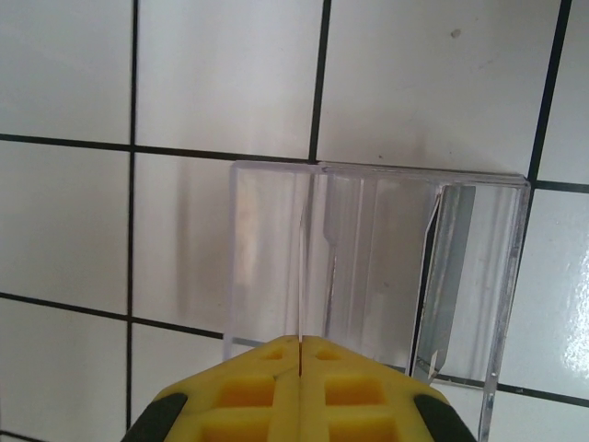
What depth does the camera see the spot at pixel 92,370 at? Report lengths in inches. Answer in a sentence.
The estimated depth of the spot at pixel 92,370 from the camera is 8.9 in.
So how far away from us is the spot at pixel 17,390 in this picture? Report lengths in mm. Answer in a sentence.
From the lens, the spot at pixel 17,390 is about 240 mm away.
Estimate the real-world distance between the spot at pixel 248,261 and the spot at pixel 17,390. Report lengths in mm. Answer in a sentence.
A straight line from the spot at pixel 248,261 to the spot at pixel 17,390 would be 190 mm long.
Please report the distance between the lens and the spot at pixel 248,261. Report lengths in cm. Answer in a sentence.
In this image, the depth of the spot at pixel 248,261 is roughly 19.4 cm.
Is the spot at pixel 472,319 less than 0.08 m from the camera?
no
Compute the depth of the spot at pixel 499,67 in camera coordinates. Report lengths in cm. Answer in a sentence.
The spot at pixel 499,67 appears at a camera distance of 15.8 cm.
